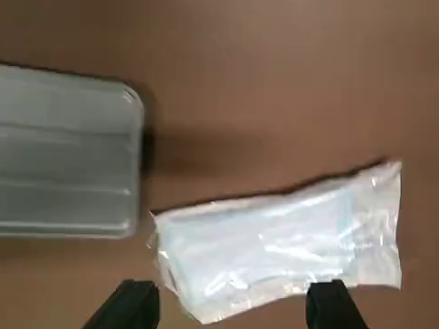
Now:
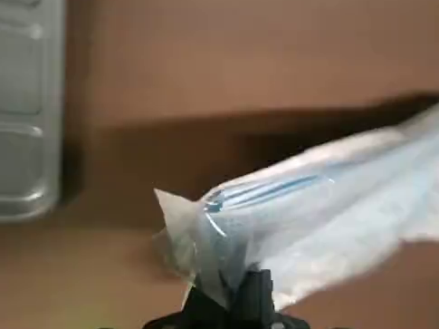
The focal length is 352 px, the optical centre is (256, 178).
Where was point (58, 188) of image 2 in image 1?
[133, 221]
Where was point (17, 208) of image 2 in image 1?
[114, 232]
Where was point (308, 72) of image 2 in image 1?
[259, 156]
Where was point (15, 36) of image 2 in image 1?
[118, 154]
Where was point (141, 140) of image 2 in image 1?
[173, 196]
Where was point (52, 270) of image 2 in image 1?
[129, 270]
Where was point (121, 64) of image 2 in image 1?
[162, 161]
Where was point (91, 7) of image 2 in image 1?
[148, 140]
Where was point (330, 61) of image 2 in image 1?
[271, 149]
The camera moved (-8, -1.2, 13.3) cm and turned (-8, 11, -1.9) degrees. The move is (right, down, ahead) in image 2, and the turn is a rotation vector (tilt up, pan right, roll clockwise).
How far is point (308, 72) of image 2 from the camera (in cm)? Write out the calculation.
In image 1: (259, 156)
Lens distortion: small
With the camera's turn undone = (259, 156) rotated by (8, -11, 1.9) degrees = (192, 104)
Parallax in x = 192 − 308 = -116 px
Pixels from centre = 192 − 256 = -64 px
Depth = (focal length × move right − pixels from centre × move ahead) / parallax = (352 × (-8) − (-64) × 13.3) / (-116) = (-2816 − (-851.2)) / (-116) = -1964.8 / (-116) = 16.9 cm
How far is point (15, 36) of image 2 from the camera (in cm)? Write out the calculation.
In image 1: (118, 154)
Lens distortion: small
With the camera's turn undone = (118, 154) rotated by (8, -11, 1.9) degrees = (30, 92)
Parallax in y = 92 − 36 = 56 px
Pixels from centre = 92 − 178 = -86 px
Depth = (focal length × move down − pixels from centre × move ahead) / parallax = (352 × (-1.2) − (-86) × 13.3) / 56 = (-422.4 − (-1143.8)) / 56 = 721.4 / 56 = 12.9 cm
